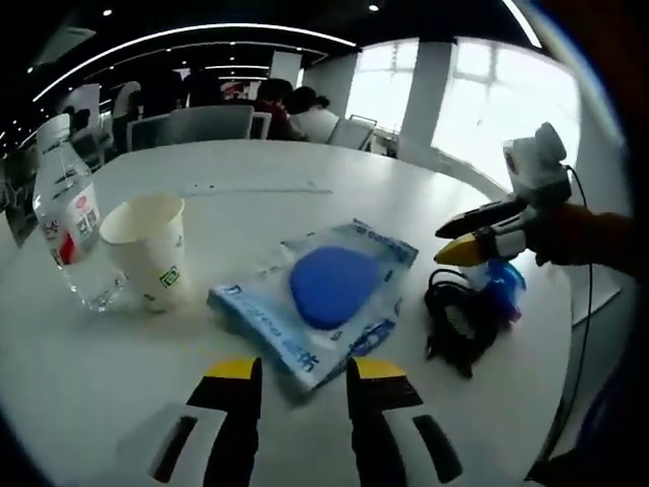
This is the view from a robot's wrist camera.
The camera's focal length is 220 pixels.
<question>If you stretched a string from the white tabletop seen at <254, 204> straight to the blue pouch seen at <323, 306>, how long would it be (cm)? Number only.</question>
<answer>20.5</answer>
<question>Distance of point <258, 305> relative to point <418, 334> (cm)? Number only.</question>
<answer>14.1</answer>
<question>Is the blue pouch seen at <323, 306> at less than 8cm from the camera? Answer yes or no.</question>
<answer>No</answer>
<question>What's the distance from my viewpoint to point <412, 149> (cm)? Number only.</question>
<answer>161.5</answer>
<question>How much extra distance from the camera does the white tabletop seen at <254, 204> have compared with point <240, 299> (cm)? Number only.</question>
<answer>14.7</answer>
<question>What's the range from the camera to point <410, 230> (cm)? Number only.</question>
<answer>30.4</answer>
